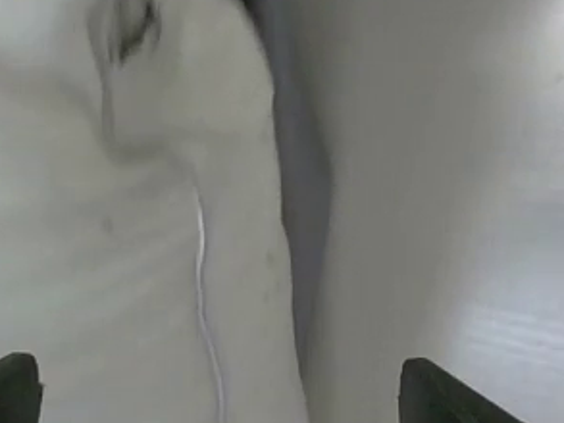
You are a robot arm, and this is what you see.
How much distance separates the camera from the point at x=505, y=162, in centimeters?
Roughly 27.3 centimeters.
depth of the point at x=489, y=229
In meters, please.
Roughly 0.282 meters.
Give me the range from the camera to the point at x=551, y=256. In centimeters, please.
Roughly 27.1 centimeters.
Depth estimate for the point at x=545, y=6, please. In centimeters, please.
Roughly 25.4 centimeters.
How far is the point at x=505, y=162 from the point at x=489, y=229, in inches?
Roughly 1.0 inches.
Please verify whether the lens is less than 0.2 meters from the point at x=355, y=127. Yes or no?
No.
